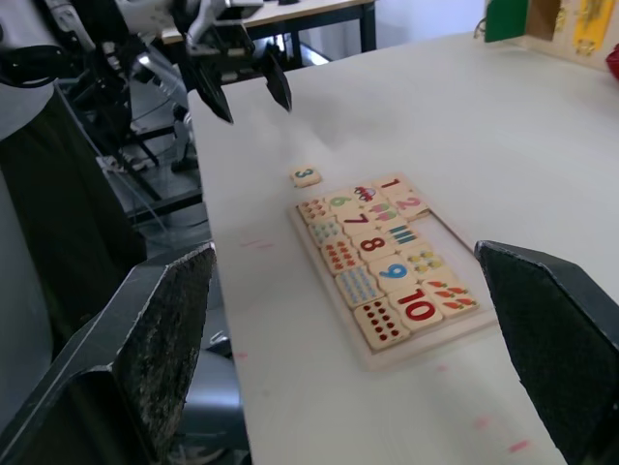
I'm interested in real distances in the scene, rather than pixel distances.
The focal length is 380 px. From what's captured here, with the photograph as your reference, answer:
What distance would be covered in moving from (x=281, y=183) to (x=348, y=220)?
0.363 feet

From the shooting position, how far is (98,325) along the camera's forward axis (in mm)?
62

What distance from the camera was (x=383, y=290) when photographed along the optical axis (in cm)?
28.2

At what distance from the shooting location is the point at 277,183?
1.414 feet

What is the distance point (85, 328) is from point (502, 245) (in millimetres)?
94

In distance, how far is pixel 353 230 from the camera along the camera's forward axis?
0.341m

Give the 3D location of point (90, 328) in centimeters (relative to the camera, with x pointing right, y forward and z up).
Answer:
(-3.6, 6.2, -1.7)

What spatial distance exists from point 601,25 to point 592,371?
0.677 meters

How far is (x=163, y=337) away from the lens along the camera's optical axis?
0.070 metres

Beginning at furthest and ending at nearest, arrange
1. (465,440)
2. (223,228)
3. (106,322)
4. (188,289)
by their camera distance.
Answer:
(223,228)
(465,440)
(188,289)
(106,322)

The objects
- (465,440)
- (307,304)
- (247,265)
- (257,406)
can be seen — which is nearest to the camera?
(465,440)

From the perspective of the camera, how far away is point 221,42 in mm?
365

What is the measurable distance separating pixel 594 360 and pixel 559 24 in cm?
72.6

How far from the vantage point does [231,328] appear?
28.0 cm

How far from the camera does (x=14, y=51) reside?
0.962 feet

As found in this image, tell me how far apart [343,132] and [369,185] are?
0.471 feet

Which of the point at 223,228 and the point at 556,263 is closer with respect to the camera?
the point at 556,263

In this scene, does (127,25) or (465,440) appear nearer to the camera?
(465,440)

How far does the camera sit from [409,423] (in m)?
0.209

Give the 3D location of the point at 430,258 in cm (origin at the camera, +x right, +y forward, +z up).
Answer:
(9.8, 30.0, -2.3)

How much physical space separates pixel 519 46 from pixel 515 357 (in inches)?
30.95

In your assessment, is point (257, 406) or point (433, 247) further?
point (433, 247)

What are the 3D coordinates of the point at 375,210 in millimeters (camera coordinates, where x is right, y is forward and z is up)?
(64, 358, 18)
